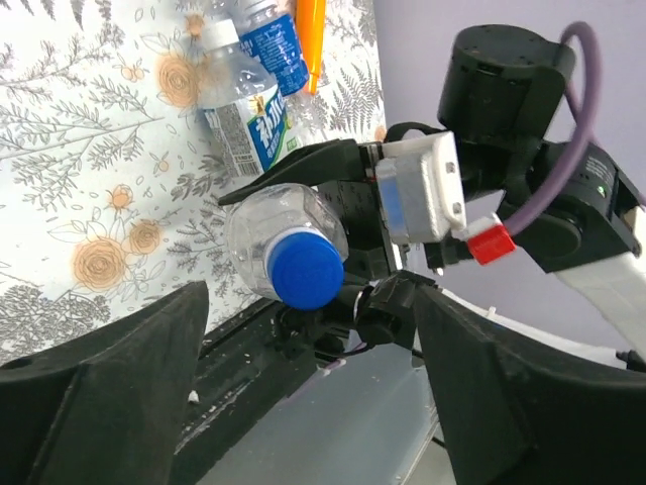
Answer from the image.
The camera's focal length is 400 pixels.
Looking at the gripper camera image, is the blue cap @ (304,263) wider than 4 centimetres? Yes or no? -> no
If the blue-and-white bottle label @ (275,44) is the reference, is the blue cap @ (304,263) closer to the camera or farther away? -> closer
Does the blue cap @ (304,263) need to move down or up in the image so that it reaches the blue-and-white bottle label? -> up
